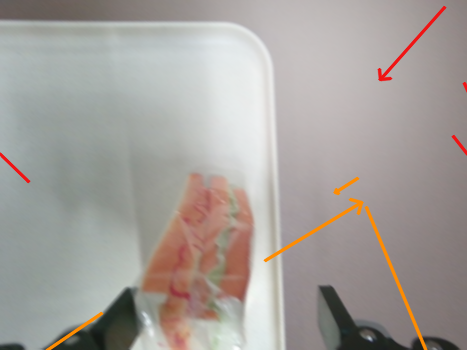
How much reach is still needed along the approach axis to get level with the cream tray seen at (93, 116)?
71 millimetres

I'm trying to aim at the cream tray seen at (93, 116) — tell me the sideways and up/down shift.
left: 104 millimetres; up: 95 millimetres

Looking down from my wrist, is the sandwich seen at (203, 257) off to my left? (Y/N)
Y

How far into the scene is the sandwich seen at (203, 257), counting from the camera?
148 millimetres

